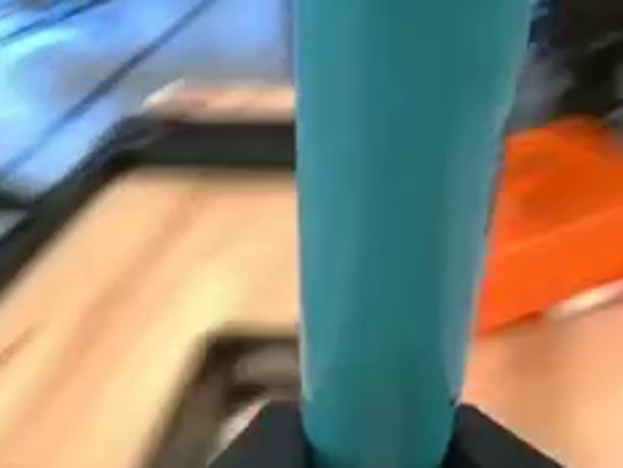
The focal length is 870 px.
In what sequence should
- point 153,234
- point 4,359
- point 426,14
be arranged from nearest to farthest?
point 426,14, point 4,359, point 153,234

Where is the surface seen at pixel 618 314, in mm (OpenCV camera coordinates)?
(167, 44, 471)

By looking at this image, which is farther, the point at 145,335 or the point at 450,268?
the point at 145,335

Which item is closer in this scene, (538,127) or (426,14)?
(426,14)

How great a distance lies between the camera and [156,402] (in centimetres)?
44.9

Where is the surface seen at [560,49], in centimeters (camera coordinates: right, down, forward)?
(15.6, -11.5, 55.6)

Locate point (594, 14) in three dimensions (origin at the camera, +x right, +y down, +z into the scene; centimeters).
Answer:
(17.0, -13.1, 53.4)

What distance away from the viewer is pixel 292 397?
1.334ft

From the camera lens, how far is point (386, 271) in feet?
0.230

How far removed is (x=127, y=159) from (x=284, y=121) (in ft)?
0.433

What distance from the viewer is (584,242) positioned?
46.0 centimetres

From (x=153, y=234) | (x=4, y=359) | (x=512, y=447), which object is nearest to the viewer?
(x=512, y=447)

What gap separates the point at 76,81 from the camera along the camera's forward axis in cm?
361.0

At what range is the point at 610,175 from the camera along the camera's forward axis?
20.72 inches

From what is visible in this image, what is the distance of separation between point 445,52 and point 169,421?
1.035 ft

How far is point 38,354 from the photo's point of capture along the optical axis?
49.7 centimetres

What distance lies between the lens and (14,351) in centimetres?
50.2

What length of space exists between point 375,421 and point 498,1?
4.0 centimetres

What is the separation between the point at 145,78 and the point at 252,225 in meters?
3.048

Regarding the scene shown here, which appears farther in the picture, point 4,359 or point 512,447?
point 4,359

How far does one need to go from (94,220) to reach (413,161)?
0.598 m

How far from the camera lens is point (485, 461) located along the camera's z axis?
0.086m
